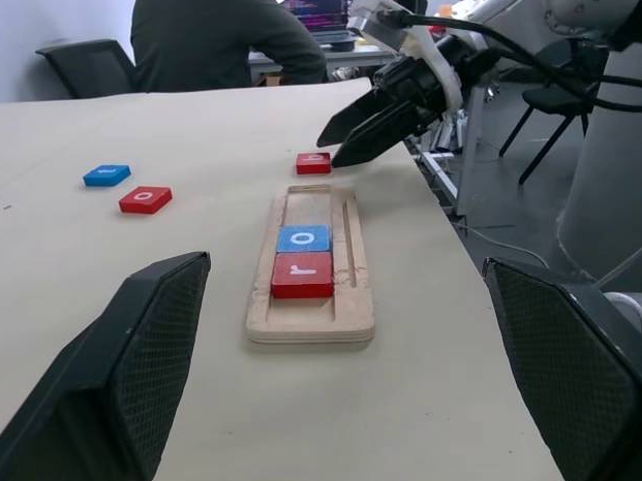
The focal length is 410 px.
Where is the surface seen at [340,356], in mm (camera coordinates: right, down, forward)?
(8, 50, 174)

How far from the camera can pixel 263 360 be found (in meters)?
0.174

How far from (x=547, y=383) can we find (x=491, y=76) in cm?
29.0

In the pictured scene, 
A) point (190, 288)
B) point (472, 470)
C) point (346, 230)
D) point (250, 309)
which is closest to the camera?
point (190, 288)

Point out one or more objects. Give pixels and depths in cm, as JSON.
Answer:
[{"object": "person", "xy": [224, 39], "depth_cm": 93.9}]

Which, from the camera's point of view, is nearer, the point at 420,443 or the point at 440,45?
the point at 420,443

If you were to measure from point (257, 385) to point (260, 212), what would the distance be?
0.503 ft

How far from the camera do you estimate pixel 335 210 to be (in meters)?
0.280

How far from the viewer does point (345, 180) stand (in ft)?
1.088

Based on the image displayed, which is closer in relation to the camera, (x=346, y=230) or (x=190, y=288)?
(x=190, y=288)

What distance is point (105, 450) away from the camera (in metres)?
0.060

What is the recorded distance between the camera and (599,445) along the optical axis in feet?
0.205

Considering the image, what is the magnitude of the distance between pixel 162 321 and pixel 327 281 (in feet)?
0.439

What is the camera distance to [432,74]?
0.289 meters

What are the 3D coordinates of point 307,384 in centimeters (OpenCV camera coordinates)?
(-0.5, 5.9, 16.2)

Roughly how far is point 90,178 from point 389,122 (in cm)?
26.1

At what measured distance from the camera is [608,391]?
6.1cm

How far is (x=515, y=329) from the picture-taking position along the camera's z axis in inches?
3.46
